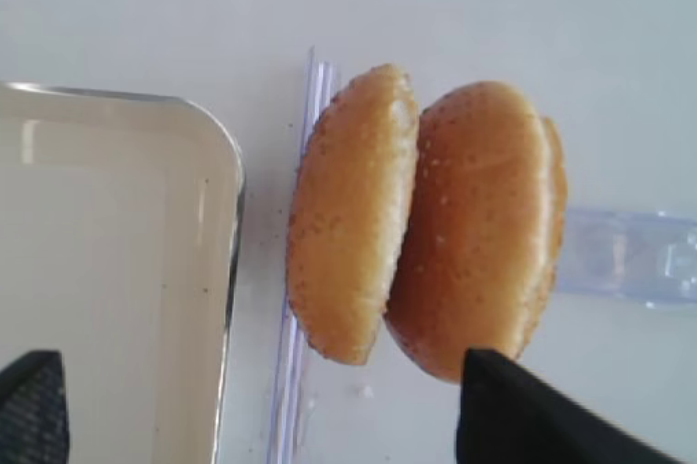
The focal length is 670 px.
**Centring the tray near (x=7, y=218) horizontally in the frame: does it need to travel right or left?**
right

**Is the tray near (x=7, y=218) supposed to come closer to the camera or go farther from the camera to get to the top bun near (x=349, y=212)?**
closer

**right or left: where does the top bun have to go to get to the tray near (x=7, y=218)?**
left

